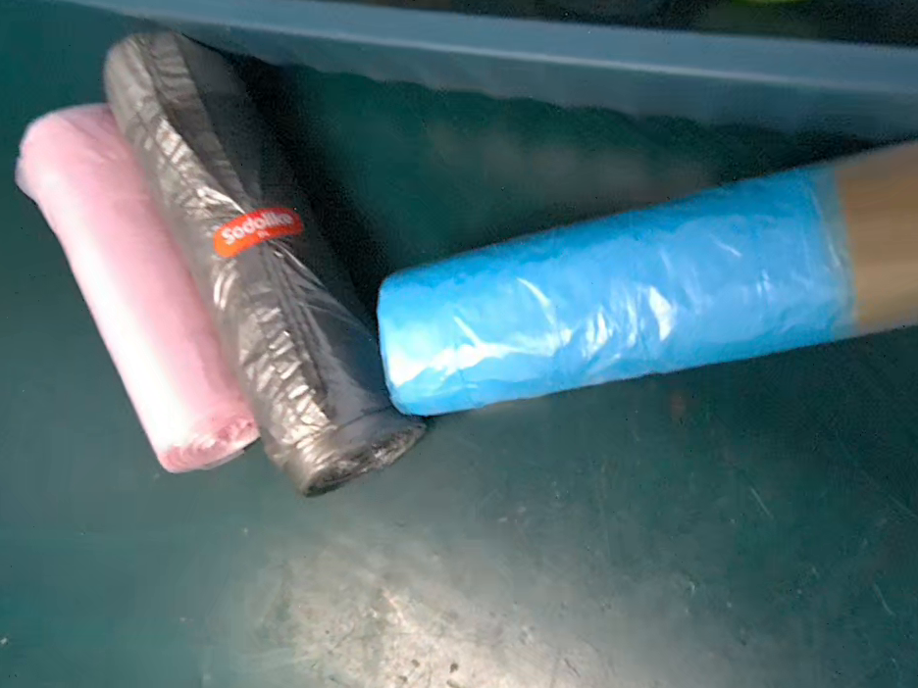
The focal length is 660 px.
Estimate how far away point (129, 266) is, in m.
0.226
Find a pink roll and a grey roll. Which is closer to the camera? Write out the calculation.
Pink roll: at (77, 173), depth ≈ 23.3 cm
Grey roll: at (280, 296), depth ≈ 20.0 cm
Compare the depths: 20.0 < 23.3
Closer: grey roll
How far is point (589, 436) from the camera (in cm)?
21.1
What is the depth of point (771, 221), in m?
0.162
